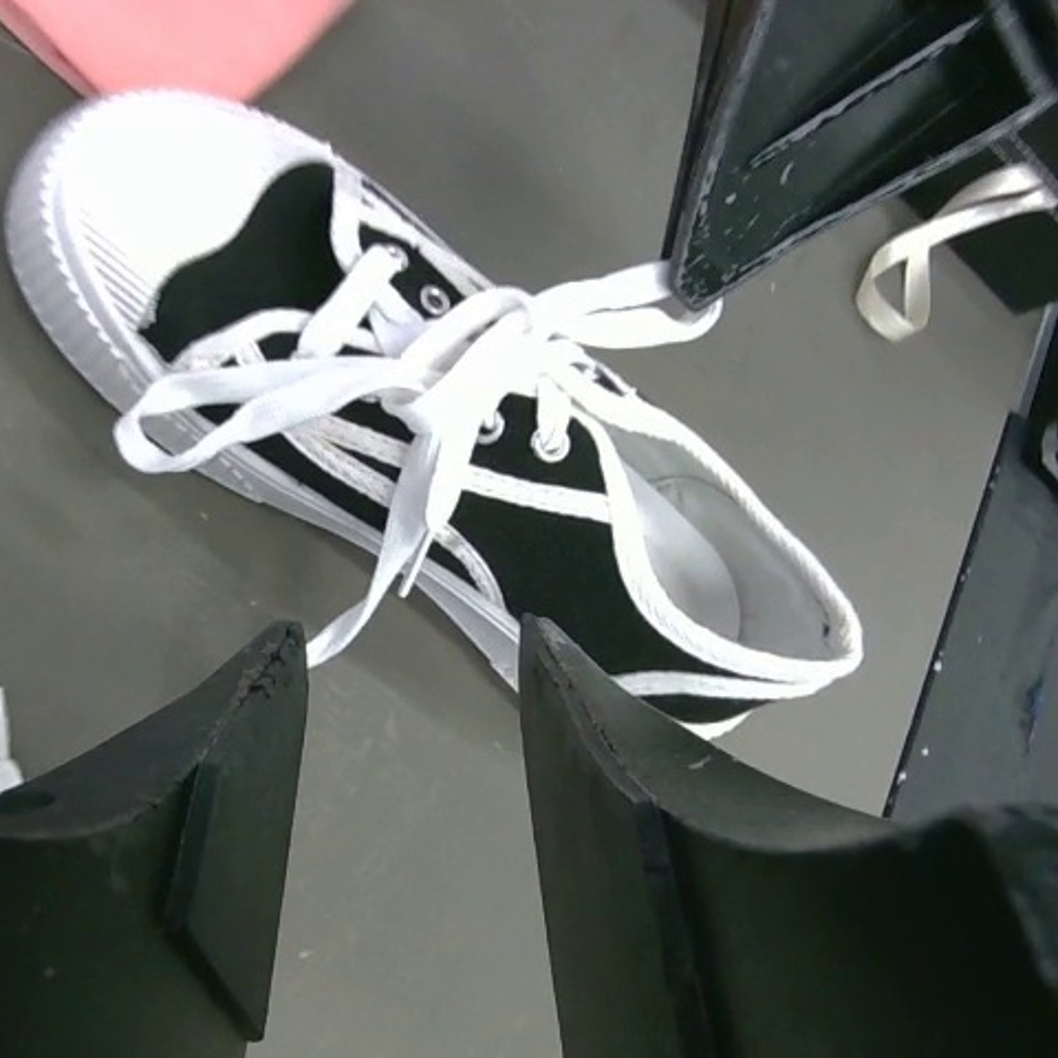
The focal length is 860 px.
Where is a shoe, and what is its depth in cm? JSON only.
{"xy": [287, 340], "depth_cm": 20.3}
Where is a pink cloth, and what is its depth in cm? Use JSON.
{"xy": [111, 45], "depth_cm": 23.5}
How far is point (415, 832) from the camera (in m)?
0.250
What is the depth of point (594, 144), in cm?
32.7
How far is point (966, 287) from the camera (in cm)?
42.6
